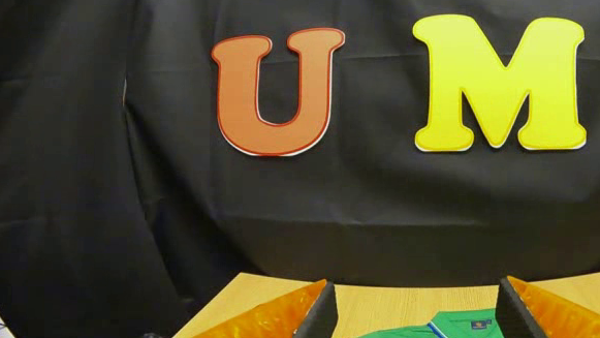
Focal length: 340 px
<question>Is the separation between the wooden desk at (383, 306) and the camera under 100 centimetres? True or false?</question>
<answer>true</answer>
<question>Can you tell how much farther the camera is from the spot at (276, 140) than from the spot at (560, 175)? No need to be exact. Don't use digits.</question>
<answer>twenty-one centimetres</answer>
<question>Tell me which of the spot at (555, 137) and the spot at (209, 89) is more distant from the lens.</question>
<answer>the spot at (209, 89)</answer>
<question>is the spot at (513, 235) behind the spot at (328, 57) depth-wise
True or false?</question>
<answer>false</answer>
